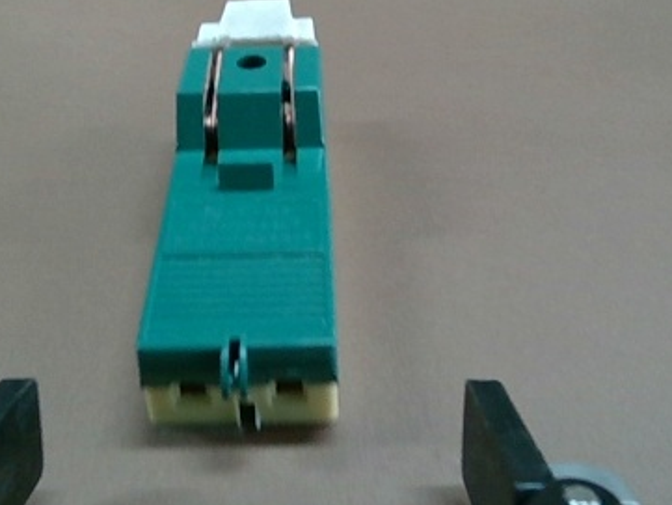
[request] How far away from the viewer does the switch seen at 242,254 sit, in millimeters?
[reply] It's about 174 mm away.
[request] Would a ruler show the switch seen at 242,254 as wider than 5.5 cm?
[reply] nope
